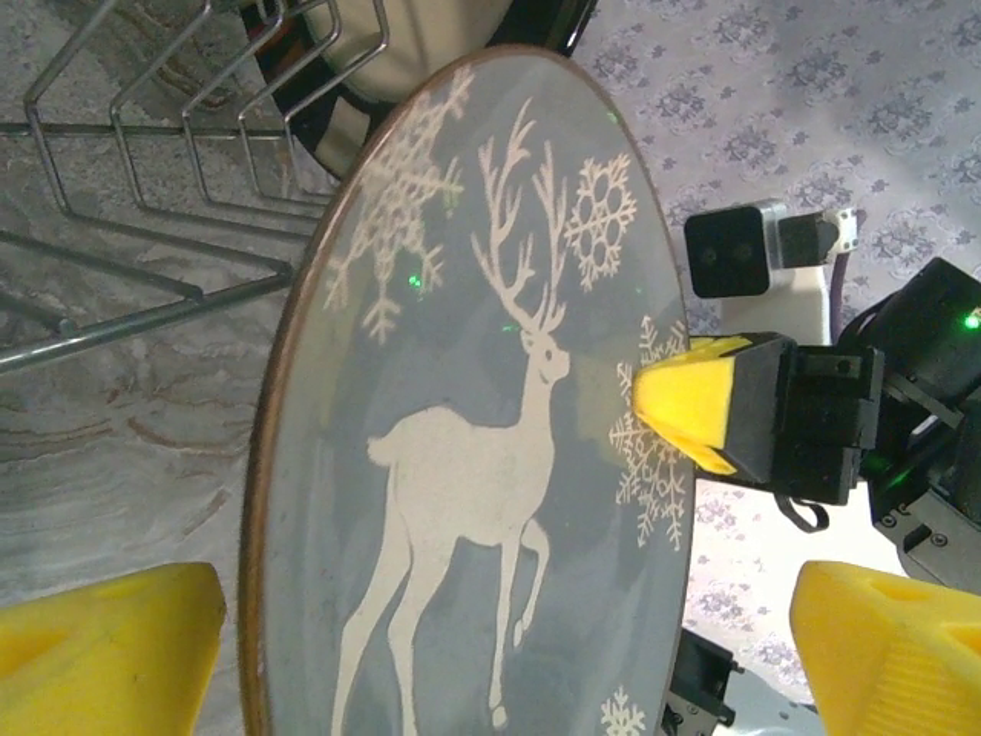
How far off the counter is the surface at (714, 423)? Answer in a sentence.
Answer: It's 18.3 cm up.
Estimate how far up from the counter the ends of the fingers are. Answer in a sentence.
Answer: The drop is 18.1 cm.
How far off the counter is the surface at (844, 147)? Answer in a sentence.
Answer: Its height is 22.8 cm.
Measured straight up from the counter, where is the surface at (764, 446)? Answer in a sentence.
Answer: Its height is 19.6 cm.
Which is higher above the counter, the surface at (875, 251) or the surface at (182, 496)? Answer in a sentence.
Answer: The surface at (875, 251) is higher.
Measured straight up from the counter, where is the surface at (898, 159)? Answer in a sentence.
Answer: Its height is 27.1 cm.
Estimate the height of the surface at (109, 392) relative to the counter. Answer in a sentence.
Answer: Its height is 0.0 cm.
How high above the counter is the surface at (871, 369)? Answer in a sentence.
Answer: It's 23.5 cm up.
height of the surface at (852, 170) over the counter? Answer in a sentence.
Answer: It's 23.4 cm up.
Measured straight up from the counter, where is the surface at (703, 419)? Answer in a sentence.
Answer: Its height is 18.0 cm.
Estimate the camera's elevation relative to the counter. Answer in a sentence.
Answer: The camera is at 22.9 cm.
